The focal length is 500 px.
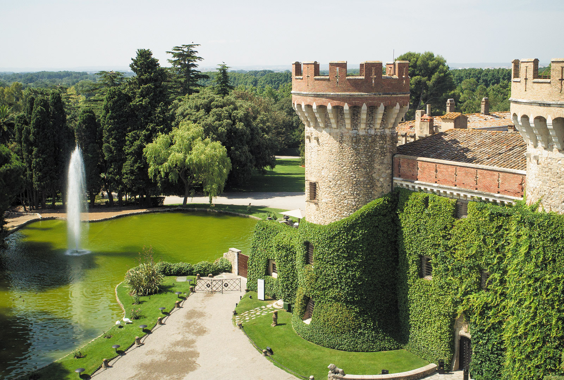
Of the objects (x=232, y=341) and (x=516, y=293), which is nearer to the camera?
(x=516, y=293)

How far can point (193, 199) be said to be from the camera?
56.0 m

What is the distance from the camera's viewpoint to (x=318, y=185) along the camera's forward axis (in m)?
23.1

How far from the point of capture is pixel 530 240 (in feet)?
56.1

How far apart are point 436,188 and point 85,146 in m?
41.0

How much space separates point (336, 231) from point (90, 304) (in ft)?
53.3

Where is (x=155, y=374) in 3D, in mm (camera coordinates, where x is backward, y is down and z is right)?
(-21562, 7998, -5441)

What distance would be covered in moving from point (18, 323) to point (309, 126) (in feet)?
61.8

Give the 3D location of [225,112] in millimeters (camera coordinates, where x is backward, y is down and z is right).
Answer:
(-57281, -8875, -6490)

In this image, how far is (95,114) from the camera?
2267 inches

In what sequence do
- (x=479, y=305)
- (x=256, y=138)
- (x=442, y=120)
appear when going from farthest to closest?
1. (x=256, y=138)
2. (x=442, y=120)
3. (x=479, y=305)

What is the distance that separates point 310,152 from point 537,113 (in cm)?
1017

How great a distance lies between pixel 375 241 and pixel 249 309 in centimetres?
913

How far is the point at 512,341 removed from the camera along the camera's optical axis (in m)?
17.7

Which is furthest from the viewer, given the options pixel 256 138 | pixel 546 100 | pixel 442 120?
pixel 256 138

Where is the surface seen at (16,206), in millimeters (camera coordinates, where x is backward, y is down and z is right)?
(-53312, 1788, -28394)

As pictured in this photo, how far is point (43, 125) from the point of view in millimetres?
48750

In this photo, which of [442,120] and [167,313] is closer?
[167,313]

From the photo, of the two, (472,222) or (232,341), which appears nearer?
(472,222)

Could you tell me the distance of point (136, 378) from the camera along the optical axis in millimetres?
21281

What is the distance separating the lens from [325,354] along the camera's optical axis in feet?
72.5

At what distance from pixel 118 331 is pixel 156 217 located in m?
22.9

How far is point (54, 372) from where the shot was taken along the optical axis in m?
21.7
